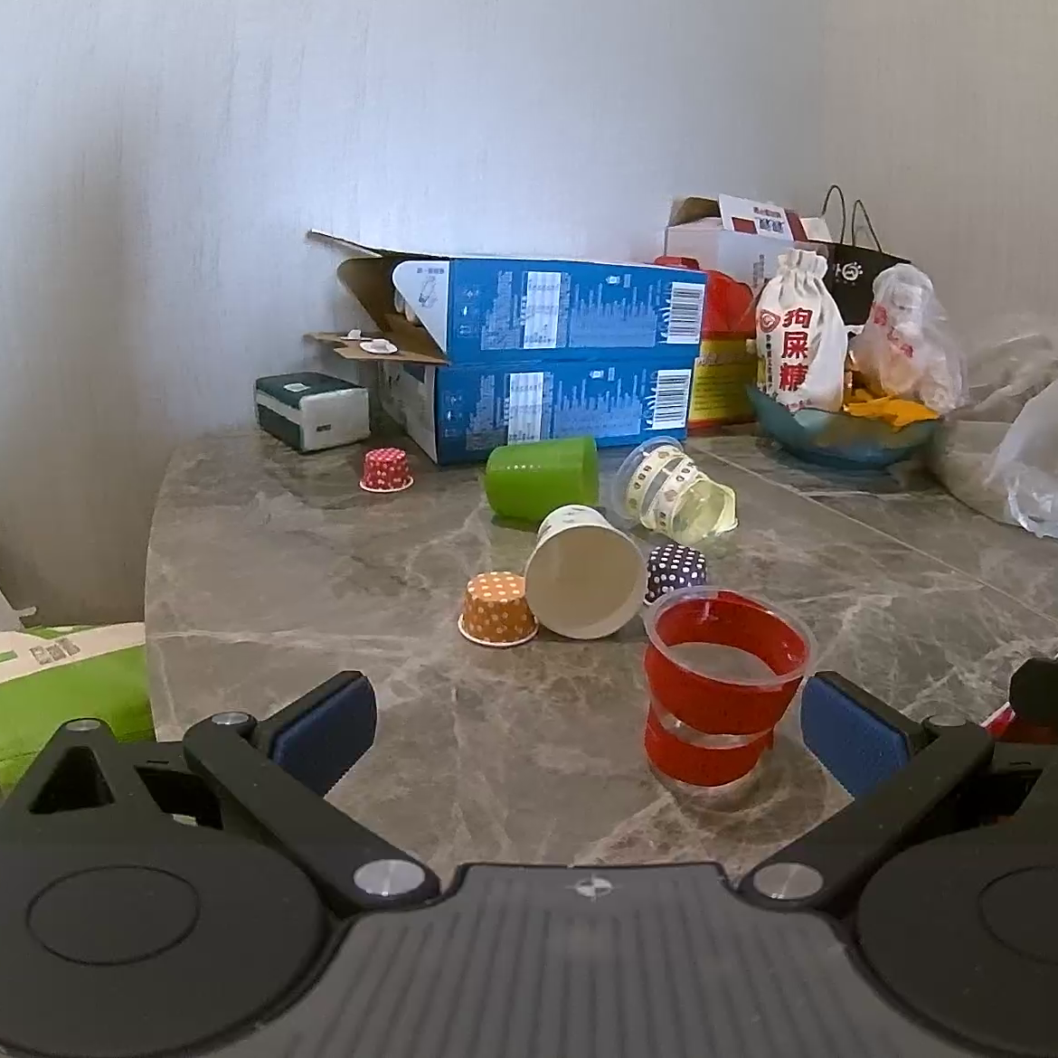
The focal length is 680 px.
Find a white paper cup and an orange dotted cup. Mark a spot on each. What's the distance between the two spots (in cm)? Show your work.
White paper cup: pixel (584, 570), depth ≈ 38.6 cm
Orange dotted cup: pixel (498, 618), depth ≈ 38.2 cm
Gap across the image ≈ 5.6 cm
Depth gap = 38.6 − 38.2 = 0.4 cm
Distance = √(gap across the image² + depth gap²) = √(5.6² + 0.4²) = 5.6 cm
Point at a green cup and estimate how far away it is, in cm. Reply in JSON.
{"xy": [533, 480], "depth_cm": 51.7}
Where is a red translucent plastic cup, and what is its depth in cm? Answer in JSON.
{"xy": [720, 631], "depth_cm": 30.2}
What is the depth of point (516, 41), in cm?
74.6
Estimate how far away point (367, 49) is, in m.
0.656
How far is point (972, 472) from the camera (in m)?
0.638
